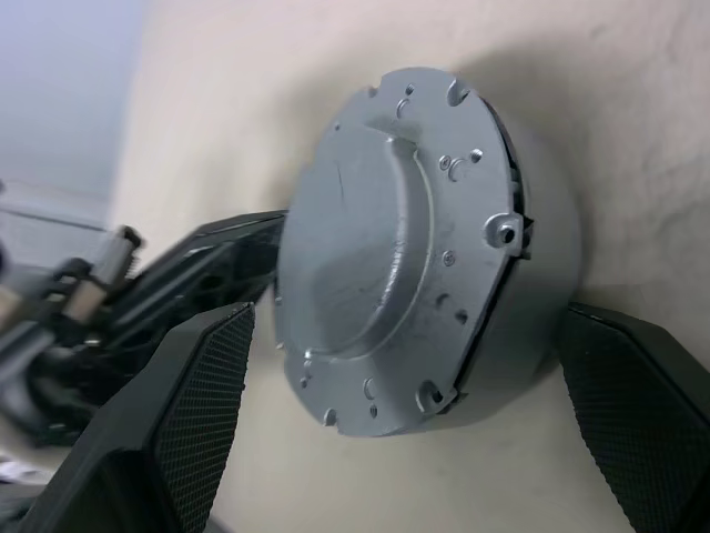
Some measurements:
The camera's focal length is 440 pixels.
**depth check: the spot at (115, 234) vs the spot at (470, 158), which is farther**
The spot at (115, 234).

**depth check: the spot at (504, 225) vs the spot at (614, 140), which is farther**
The spot at (614, 140).

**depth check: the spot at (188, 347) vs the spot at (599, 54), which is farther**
The spot at (599, 54).

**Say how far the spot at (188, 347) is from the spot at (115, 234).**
121 millimetres.

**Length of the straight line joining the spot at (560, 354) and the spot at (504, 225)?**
33 millimetres.

